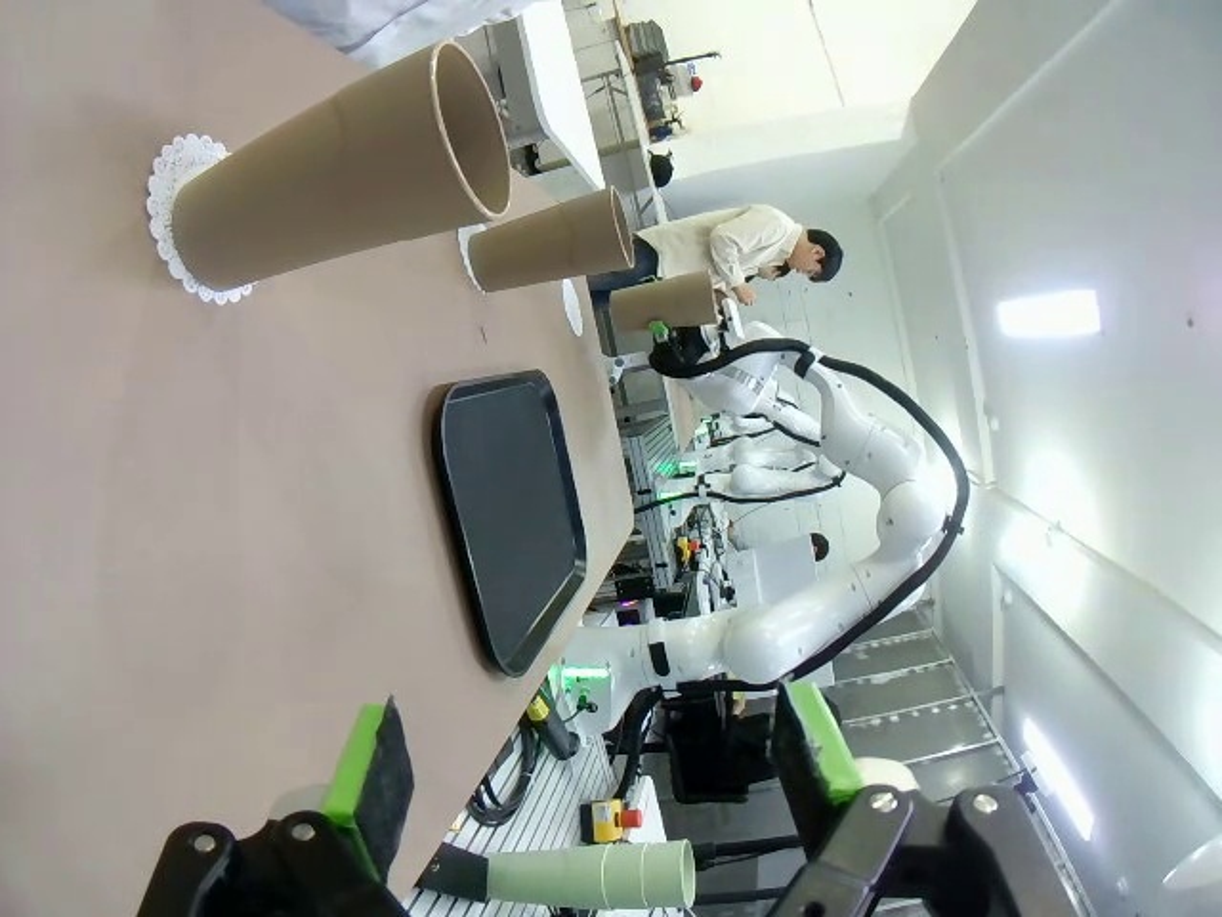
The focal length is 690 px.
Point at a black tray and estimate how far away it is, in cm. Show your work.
Pixel: (499, 440)
Edges: (485, 379), (541, 645)
Size in pixels = √((541 - 485)² + (645 - 379)²) = 272 px
True size ≈ 27.2 cm
Distance = focal length · true size / size in pixels = 690 · 27.2 / 272 = 69.0 cm
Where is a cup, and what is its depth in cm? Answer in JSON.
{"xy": [396, 161], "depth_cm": 24.7}
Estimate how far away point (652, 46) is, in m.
3.73
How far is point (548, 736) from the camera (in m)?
1.02
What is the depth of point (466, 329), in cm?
66.1
